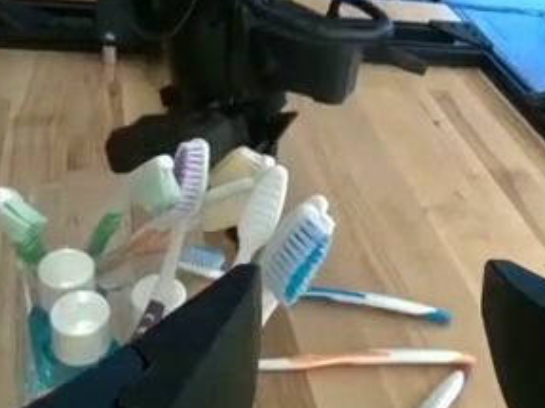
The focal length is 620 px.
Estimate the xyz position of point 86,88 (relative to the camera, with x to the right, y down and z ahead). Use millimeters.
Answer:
(-159, -100, 540)

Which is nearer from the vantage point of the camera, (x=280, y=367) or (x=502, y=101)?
(x=280, y=367)

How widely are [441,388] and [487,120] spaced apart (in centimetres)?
34.2

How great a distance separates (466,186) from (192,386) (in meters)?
0.484

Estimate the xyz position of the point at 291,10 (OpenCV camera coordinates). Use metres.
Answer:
(0.011, -0.103, 0.321)

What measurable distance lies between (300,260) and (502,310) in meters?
0.119

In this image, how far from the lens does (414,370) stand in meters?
0.365

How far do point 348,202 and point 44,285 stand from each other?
271 mm

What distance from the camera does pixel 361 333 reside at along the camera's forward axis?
0.382 meters

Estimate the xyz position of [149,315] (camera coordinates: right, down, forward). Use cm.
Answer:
(-4.7, 4.3, 24.4)

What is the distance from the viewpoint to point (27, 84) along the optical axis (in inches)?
20.92

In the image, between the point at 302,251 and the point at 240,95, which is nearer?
the point at 302,251

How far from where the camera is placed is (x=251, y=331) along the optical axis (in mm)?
94

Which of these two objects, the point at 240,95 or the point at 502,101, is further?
the point at 502,101

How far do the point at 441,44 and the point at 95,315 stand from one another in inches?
22.81

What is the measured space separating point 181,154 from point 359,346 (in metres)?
0.197

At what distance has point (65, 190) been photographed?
441mm

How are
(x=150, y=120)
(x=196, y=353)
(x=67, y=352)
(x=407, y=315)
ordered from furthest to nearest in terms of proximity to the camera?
1. (x=407, y=315)
2. (x=150, y=120)
3. (x=67, y=352)
4. (x=196, y=353)

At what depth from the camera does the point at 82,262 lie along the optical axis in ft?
0.868

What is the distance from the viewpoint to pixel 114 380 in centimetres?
6.7

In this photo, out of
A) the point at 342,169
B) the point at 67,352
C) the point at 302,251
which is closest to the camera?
the point at 302,251

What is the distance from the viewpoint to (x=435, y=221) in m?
0.476

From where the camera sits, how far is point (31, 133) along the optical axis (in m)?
0.482
